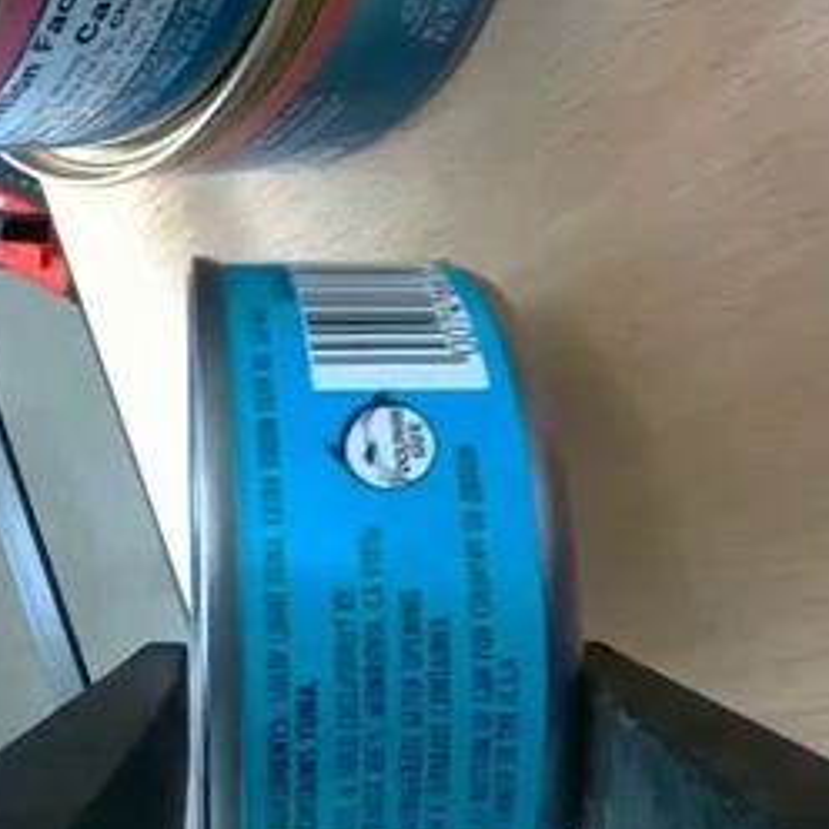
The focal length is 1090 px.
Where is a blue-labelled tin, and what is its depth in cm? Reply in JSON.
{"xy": [369, 623], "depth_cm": 9.3}
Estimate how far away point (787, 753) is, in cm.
7.9
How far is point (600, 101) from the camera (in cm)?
13.8
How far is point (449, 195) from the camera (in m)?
0.156
